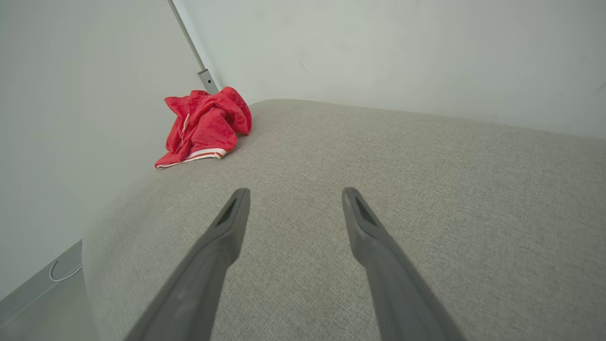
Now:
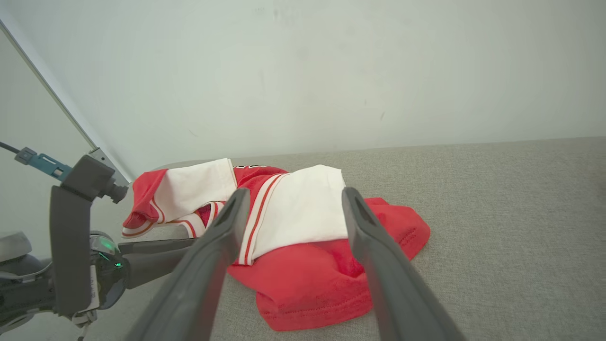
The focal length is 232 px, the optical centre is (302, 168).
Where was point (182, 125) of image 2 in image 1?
[294, 56]
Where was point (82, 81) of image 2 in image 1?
out of view
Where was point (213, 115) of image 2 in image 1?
[333, 48]
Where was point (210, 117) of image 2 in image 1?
[329, 50]
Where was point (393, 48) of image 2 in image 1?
out of view
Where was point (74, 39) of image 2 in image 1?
out of view
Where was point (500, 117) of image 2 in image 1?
out of view
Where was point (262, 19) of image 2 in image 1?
out of view
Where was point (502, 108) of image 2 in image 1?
out of view
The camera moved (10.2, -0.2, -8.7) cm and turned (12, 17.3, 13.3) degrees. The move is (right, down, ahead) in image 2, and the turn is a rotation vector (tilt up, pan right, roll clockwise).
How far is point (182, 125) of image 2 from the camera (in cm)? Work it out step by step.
Same point in image 1: (294, 56)
Lens distortion: small
With the camera's turn undone = (294, 56) rotated by (-12, -17.3, -13.3) degrees = (204, 118)
Parallax in x = 204 - 182 = 22 px
Pixels from centre = 204 - 302 = -98 px
Depth = (focal length · move right - pixels from centre · move ahead) / parallax = (232 · 10.2 - (-98) · (-8.7)) / 22 = (2366.4 - 852.6) / 22 = 1513.8 / 22 = 68.8 cm
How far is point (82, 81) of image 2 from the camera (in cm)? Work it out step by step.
Same point in image 1: out of view, so can't triangulate
Depth by eye ≈ 74.1 cm
